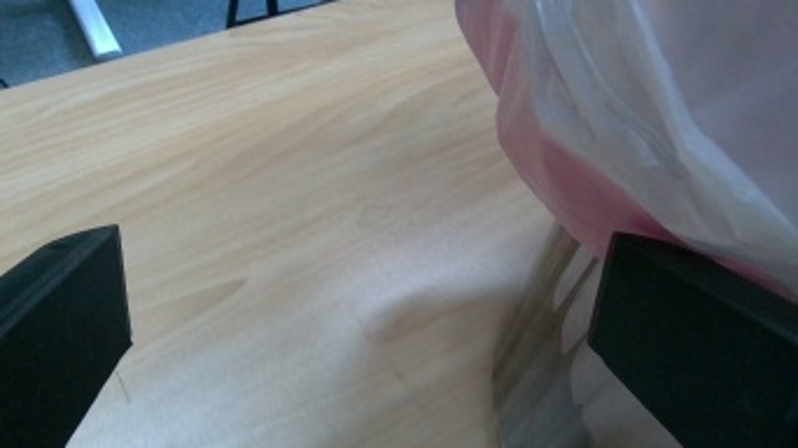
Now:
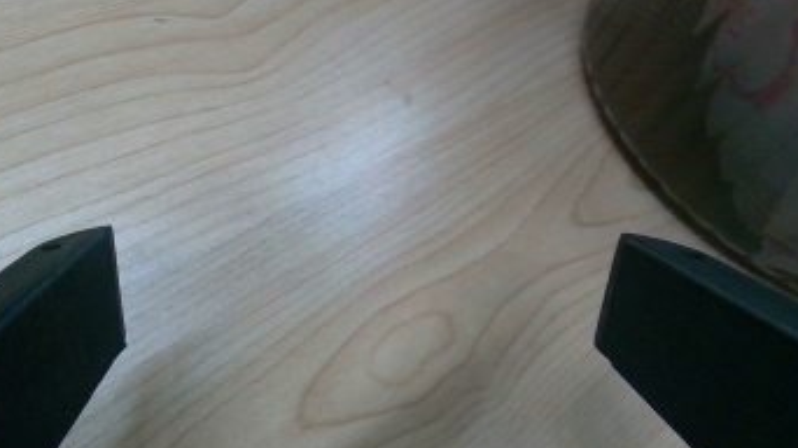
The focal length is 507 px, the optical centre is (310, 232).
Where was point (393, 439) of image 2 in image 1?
out of view
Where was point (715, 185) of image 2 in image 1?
out of view
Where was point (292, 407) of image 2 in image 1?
out of view
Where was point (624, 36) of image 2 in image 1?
out of view
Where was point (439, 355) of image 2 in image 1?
out of view
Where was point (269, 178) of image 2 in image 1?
out of view
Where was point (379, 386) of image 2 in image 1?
out of view
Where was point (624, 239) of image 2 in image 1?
on the gripper
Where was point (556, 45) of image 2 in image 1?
out of view
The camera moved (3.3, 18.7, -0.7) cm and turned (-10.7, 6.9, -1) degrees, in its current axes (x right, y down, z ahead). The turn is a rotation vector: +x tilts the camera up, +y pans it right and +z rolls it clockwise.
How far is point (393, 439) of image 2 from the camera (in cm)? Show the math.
Match in image 1: out of view, so can't triangulate
Depth by eye ≈ 11.1 cm
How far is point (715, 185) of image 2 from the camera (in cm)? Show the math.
Match in image 1: out of view, so can't triangulate
Depth by eye ≈ 14.1 cm
